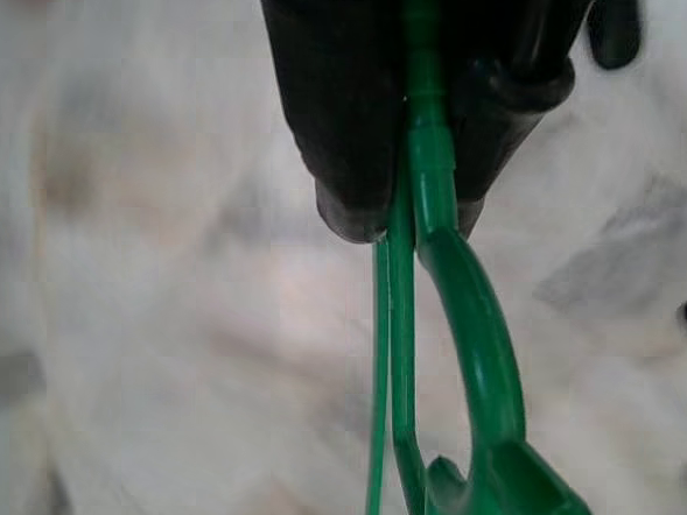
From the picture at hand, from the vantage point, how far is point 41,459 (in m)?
0.775

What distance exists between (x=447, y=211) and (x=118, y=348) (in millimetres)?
799

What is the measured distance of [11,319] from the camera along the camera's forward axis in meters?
0.757

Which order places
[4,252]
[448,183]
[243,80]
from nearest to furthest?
[448,183] < [243,80] < [4,252]

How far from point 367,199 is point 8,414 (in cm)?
93.6

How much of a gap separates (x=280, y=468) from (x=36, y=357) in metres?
0.445

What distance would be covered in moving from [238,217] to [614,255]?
1.851ft

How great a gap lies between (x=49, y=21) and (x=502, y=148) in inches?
36.86

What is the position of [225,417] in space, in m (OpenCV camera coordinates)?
(-0.195, 0.265, 0.758)

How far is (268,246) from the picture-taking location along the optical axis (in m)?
0.687

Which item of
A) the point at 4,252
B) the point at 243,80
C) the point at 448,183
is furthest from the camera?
the point at 4,252

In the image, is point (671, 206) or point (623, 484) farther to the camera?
point (623, 484)

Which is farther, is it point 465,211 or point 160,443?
point 160,443

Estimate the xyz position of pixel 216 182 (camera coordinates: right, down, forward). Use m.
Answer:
(-0.183, -0.108, 0.670)

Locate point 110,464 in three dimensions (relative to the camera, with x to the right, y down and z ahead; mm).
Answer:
(-397, 352, 774)

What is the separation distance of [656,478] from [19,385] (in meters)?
1.123

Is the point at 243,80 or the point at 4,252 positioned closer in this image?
the point at 243,80

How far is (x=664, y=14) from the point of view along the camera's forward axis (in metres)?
0.615

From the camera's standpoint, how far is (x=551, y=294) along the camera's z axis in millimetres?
708

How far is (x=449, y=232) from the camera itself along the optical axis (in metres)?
0.061

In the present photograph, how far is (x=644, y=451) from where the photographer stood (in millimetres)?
807

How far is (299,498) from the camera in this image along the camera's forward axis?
30.98 inches

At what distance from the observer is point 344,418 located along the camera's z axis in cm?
75.2
